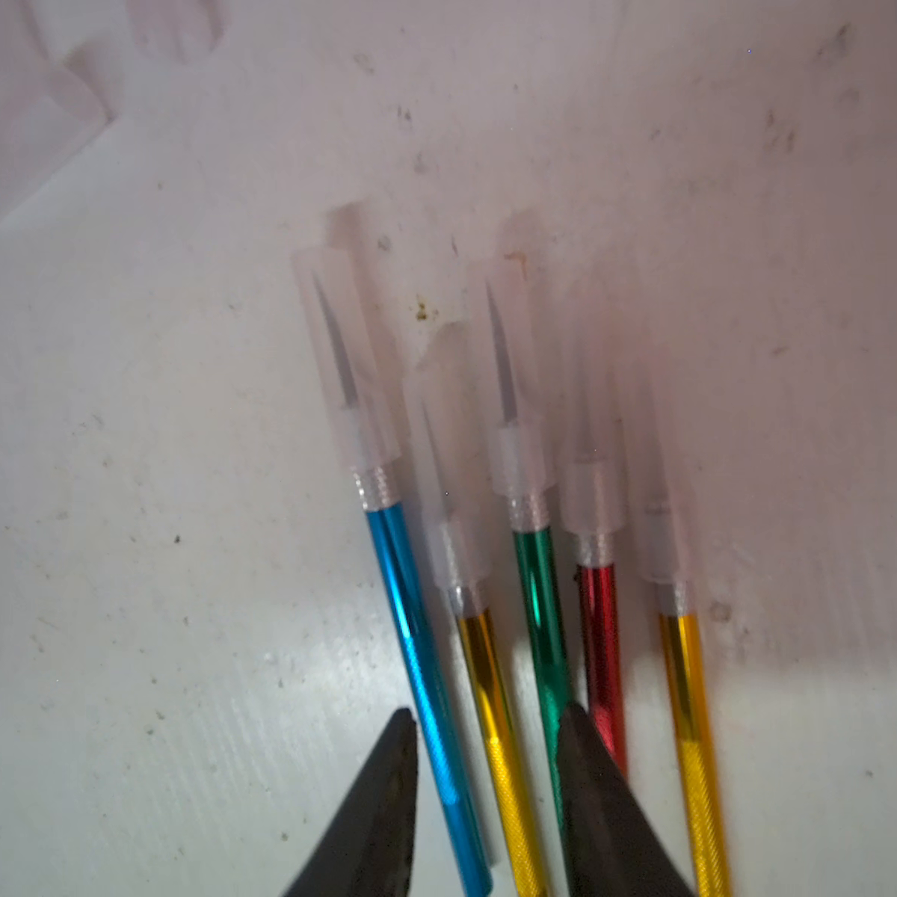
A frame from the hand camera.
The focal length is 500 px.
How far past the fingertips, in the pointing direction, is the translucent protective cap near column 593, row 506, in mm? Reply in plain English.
Along the tool axis, the translucent protective cap near column 593, row 506 sits beyond the tool tip by 23 mm.
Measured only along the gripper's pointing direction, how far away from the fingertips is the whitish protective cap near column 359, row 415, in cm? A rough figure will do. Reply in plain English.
Along where the gripper points, the separation between its tips and the whitish protective cap near column 359, row 415 is 4 cm.
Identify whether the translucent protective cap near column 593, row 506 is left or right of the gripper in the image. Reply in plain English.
The translucent protective cap near column 593, row 506 is positioned to the gripper's right.
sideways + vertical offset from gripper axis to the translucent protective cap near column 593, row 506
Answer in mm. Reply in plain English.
The alignment correction needed for the translucent protective cap near column 593, row 506 in the gripper's own frame is 20 mm to the right and 33 mm up.
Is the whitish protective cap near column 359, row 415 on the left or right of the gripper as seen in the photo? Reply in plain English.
From the hand's current position, the whitish protective cap near column 359, row 415 is to the left.
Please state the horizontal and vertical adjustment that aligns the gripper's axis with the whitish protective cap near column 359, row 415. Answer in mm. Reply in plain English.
The in-plane displacement from the gripper axis to the whitish protective cap near column 359, row 415 amounts to 30 mm to the left and 44 mm up.
